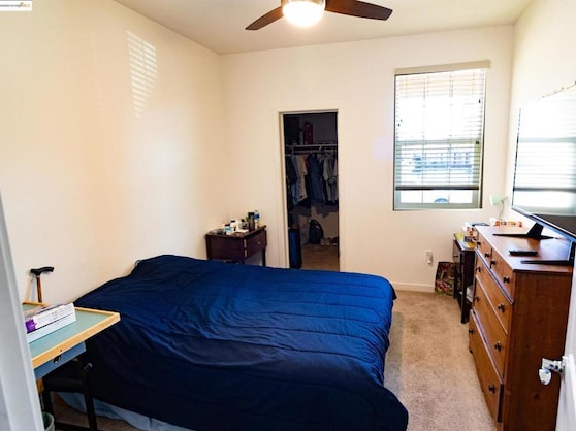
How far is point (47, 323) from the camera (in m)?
1.558
